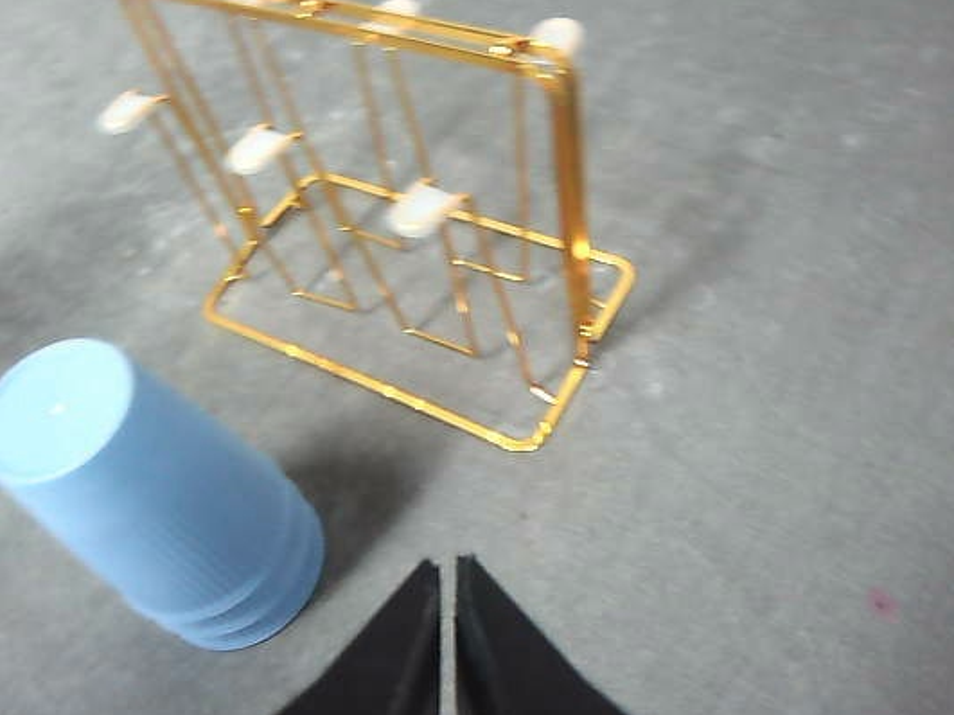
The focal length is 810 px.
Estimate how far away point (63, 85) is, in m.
0.660
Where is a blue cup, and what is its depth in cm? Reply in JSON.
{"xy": [171, 509], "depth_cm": 29.4}
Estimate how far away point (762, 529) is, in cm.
35.1
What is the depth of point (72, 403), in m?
0.273
